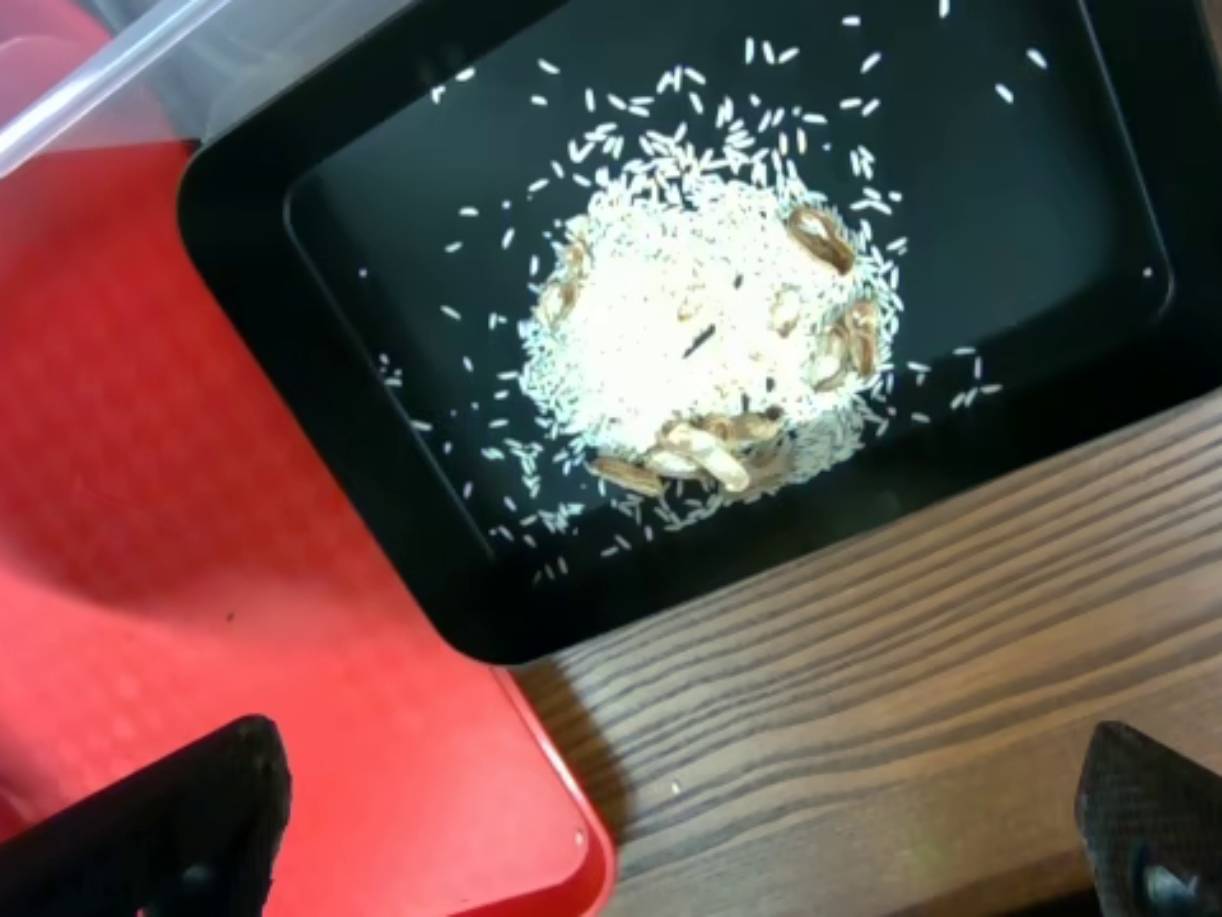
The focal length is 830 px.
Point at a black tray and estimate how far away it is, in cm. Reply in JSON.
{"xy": [1088, 263], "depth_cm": 25.0}
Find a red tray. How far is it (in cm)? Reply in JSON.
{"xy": [138, 587], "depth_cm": 33.9}
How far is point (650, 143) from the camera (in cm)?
25.3
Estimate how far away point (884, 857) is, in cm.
34.4
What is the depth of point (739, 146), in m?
0.250
